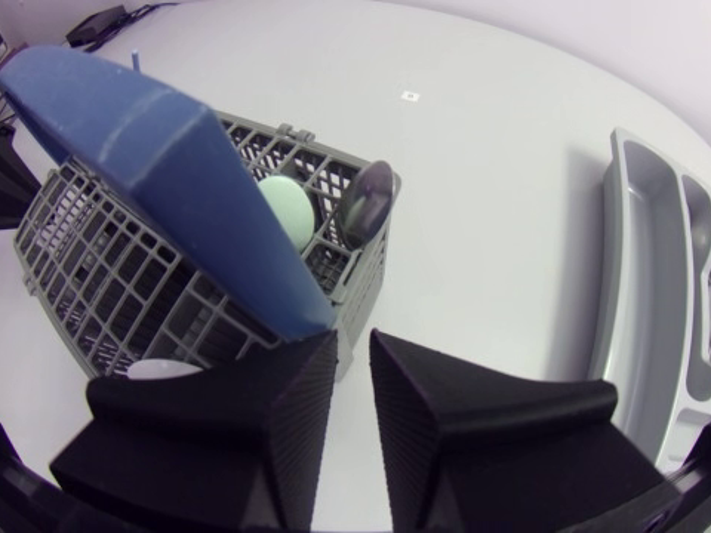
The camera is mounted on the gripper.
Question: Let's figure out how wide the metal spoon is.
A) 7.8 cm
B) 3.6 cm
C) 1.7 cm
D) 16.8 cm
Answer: C

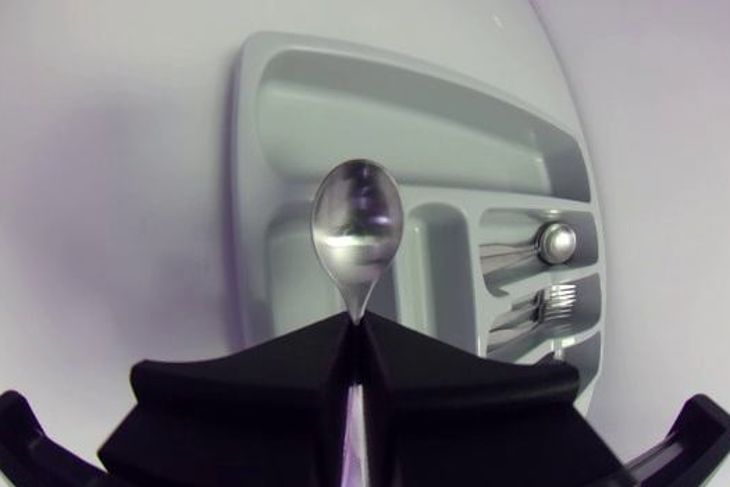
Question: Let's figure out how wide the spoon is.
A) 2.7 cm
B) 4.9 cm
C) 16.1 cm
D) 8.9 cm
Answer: A

